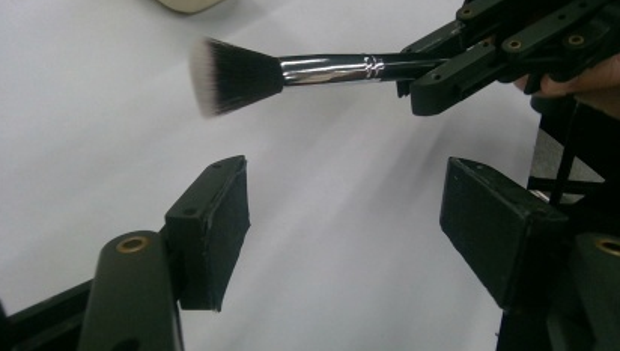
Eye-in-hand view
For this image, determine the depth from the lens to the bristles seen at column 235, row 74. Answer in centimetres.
roughly 10.8 centimetres
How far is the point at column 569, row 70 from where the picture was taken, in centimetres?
roughly 13.9 centimetres
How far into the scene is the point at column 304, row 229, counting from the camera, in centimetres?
roughly 19.7 centimetres
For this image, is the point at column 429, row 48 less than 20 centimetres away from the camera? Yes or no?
yes
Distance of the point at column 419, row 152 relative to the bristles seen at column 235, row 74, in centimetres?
roughly 19.0 centimetres
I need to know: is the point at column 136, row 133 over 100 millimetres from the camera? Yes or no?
yes
